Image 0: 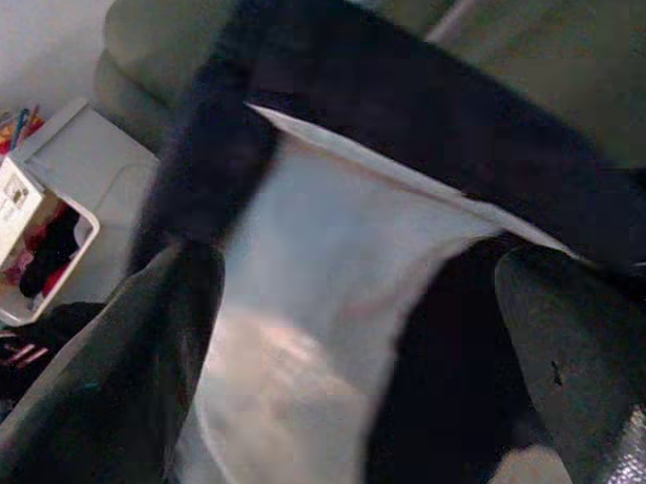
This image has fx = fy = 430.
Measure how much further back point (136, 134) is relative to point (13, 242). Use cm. By about 27.2 cm.
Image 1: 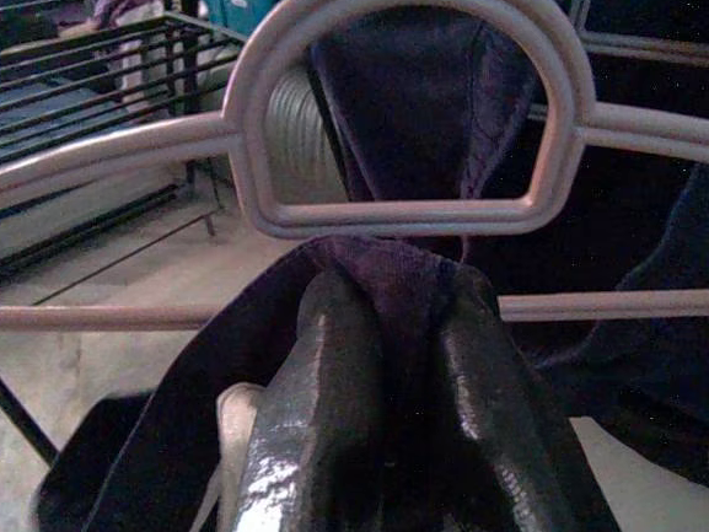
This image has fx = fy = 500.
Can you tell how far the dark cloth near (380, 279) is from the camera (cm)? Roughly 8.0 cm.
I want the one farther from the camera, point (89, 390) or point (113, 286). Point (113, 286) is farther.
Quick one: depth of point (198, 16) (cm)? The camera is 83.5 cm from point (198, 16).
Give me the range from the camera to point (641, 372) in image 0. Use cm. The depth is 5.9 cm.
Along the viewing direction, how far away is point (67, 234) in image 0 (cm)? The camera is 85.1 cm from point (67, 234) in image 0.
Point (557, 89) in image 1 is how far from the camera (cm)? Roughly 17.0 cm from the viewpoint.
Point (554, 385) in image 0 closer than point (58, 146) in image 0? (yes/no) yes
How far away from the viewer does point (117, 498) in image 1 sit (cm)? It's about 12.0 cm away.
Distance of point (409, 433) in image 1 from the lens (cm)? It's 7.5 cm away.
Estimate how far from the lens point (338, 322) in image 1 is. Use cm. The depth is 7.3 cm.
